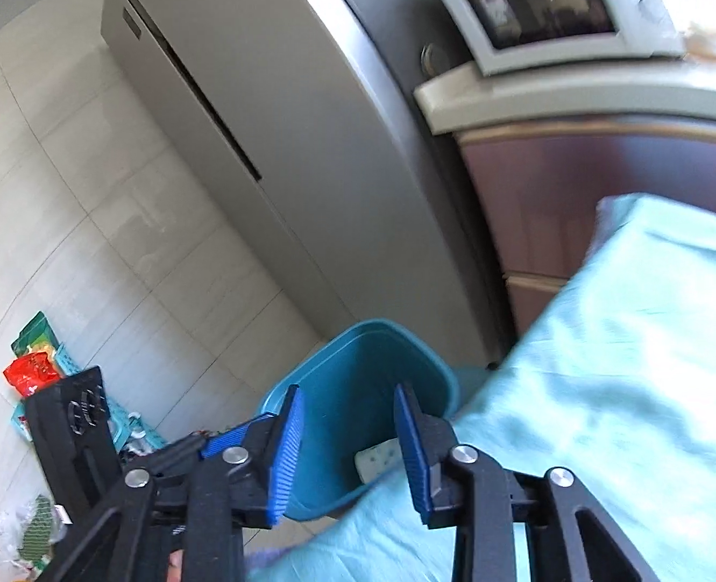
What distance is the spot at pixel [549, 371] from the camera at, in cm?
around 16.5 centimeters
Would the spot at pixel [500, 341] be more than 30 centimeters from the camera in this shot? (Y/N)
Y
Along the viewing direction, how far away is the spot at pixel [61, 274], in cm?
around 85.4 centimeters
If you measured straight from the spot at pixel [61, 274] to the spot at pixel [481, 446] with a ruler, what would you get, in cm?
around 136.1 centimeters
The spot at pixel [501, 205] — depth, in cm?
around 55.6 centimeters
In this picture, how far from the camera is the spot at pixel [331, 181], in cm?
around 67.4 centimeters
